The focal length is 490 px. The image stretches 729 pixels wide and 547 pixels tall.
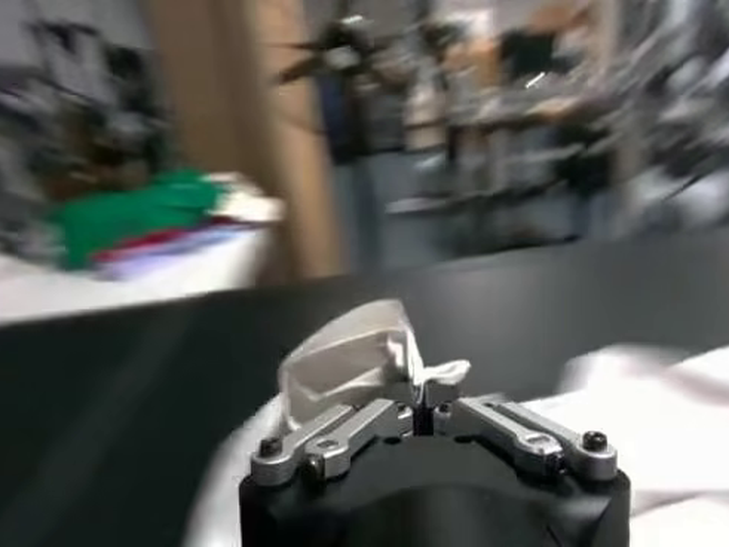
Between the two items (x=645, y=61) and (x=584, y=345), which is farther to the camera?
(x=645, y=61)

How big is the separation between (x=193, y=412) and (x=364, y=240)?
2.813 meters

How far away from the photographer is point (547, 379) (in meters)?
0.385

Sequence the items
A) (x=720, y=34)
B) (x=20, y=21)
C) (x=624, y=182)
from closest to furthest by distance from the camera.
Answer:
(x=624, y=182) < (x=720, y=34) < (x=20, y=21)

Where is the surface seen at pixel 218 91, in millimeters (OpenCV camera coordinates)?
(-412, -517, 1418)

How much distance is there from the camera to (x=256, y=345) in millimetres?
505

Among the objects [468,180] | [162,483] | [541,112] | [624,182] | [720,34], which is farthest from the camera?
[468,180]

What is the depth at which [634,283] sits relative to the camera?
506 millimetres

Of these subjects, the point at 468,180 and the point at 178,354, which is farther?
the point at 468,180

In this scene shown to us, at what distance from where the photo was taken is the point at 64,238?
2.803ft

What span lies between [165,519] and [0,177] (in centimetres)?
251.1

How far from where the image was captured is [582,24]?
19.856 feet

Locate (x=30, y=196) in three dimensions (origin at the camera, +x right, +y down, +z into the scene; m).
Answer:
(-1.550, -0.355, 2.369)

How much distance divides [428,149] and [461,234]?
307.0cm

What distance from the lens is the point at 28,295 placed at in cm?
74.1

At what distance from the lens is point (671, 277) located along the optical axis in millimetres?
504

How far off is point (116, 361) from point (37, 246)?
604 millimetres

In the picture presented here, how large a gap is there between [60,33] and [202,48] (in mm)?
1512

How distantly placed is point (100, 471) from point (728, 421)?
0.443 m

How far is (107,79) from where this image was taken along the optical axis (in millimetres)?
3310

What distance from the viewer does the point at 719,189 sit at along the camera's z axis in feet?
8.106

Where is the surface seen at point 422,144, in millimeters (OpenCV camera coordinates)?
(733, -1602, 6069)

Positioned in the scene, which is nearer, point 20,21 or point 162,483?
point 162,483
